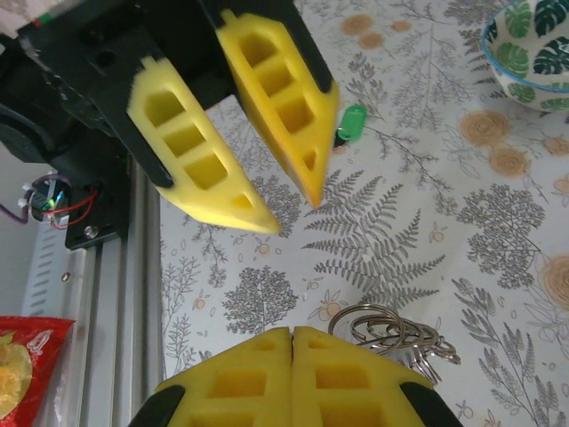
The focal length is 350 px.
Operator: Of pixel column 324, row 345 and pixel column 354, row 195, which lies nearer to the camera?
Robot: Pixel column 324, row 345.
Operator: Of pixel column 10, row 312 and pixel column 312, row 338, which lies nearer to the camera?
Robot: Pixel column 312, row 338.
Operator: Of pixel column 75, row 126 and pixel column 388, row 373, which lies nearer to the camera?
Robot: Pixel column 388, row 373.
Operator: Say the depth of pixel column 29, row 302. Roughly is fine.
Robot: 35 cm.
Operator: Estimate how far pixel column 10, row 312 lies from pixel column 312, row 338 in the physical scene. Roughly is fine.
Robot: 40 cm.
